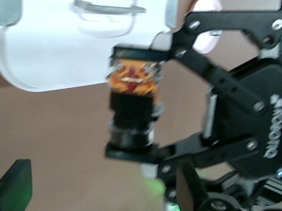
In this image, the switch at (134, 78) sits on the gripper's right.
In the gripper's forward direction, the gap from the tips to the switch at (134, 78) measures 1.0 cm.
